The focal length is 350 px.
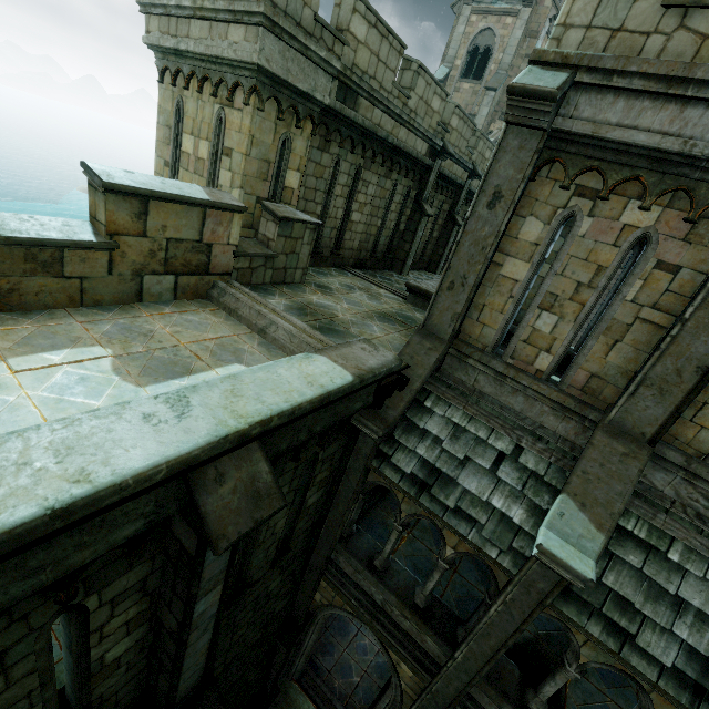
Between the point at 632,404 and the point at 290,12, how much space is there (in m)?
8.71

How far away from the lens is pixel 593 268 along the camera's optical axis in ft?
17.0

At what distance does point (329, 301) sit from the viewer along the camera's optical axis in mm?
8148

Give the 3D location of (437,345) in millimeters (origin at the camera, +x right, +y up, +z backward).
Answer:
(1486, 170, -6383)

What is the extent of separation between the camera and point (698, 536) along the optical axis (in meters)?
4.88

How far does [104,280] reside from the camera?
17.3 feet

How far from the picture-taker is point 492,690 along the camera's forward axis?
589cm

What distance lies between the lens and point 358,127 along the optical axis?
916 centimetres

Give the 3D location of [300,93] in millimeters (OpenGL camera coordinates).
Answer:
(-1125, 5465, -7426)

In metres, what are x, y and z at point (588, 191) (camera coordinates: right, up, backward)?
(3.33, 2.32, -5.04)

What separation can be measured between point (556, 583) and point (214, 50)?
10.8m

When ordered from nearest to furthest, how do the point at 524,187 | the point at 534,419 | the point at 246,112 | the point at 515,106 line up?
the point at 515,106
the point at 524,187
the point at 534,419
the point at 246,112

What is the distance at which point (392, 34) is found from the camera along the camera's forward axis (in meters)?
8.45

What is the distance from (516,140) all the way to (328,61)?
15.3 ft

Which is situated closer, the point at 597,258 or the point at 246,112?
the point at 597,258

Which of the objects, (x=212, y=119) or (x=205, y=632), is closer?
(x=205, y=632)

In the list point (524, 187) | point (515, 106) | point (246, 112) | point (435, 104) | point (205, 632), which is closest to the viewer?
point (205, 632)

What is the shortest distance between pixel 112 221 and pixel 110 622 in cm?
488

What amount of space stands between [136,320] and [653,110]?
24.4 ft

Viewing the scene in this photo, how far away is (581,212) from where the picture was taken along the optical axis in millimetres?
5113

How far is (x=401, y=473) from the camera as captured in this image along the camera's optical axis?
20.3 ft

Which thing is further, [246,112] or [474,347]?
[246,112]

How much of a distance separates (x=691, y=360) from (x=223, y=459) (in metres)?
5.74
